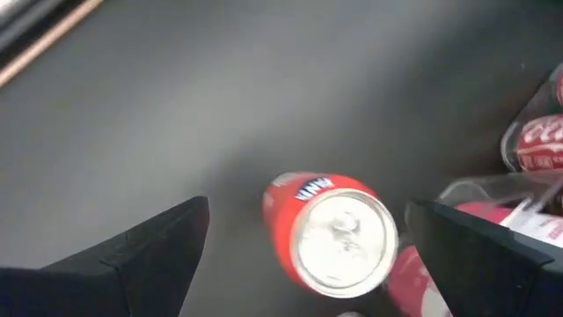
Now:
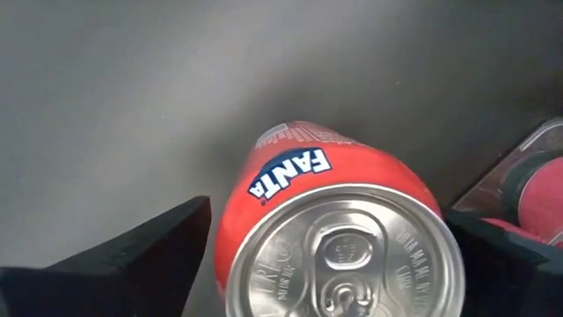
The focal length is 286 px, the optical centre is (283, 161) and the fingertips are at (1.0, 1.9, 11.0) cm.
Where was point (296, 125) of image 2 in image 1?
[299, 172]
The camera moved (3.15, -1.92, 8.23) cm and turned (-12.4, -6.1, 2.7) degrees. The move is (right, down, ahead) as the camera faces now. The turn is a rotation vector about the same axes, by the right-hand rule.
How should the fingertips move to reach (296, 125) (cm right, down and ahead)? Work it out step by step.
Same point in image 1: (299, 172)
Lens distortion: small
Corrected for the turn = (299, 172) rotated by (12.4, 6.1, -2.7) degrees = (329, 108)
Shift in x = 329 - 296 = 33 px
Pixels from centre = 329 - 283 = 46 px
Depth = (focal length * move right - pixels from centre * move ahead) / shift = (286 * 3.15 - 46 * 8.23) / 33 = (900.9 - 378.58) / 33 = 522.32 / 33 = 15.8 cm
Right of the camera = (x - centre x) * depth / focal length = (296 - 283) * 15.8 / 286 = 0.7 cm
Down from the camera = (y - centre y) * depth / focal length = (125 - 161) * 15.8 / 286 = -2.0 cm
From the fingertips = (right, down, depth) - fingertips = (0.7, -2.0, 15.8) - (1.0, 1.9, 11.0) = (-0.3, -3.9, 4.8) cm
If I closed now, would that point be between the fingertips? no
